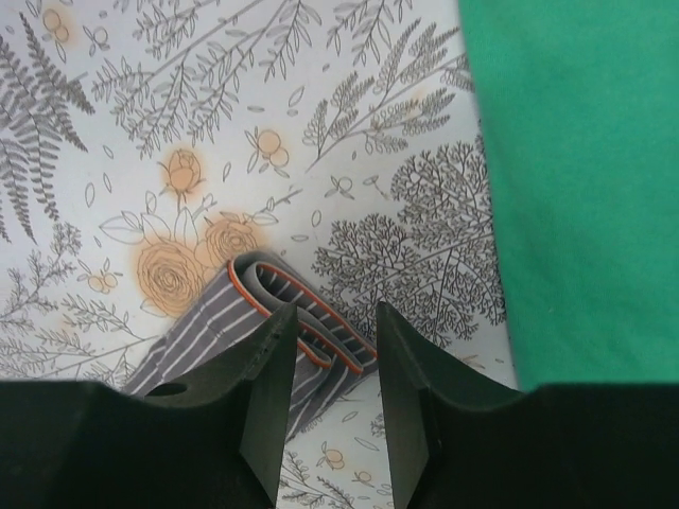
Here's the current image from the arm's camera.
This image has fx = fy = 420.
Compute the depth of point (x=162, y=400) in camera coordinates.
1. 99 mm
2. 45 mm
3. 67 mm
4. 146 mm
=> 3
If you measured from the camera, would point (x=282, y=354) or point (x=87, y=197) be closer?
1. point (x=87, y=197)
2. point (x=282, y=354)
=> 2
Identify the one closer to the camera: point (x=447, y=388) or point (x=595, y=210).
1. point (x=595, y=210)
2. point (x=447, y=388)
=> 2
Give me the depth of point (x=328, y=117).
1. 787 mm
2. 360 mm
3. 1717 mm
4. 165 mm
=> 4
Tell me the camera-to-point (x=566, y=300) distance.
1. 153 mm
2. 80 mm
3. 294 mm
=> 1
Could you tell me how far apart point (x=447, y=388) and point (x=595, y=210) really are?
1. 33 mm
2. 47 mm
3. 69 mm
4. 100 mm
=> 4
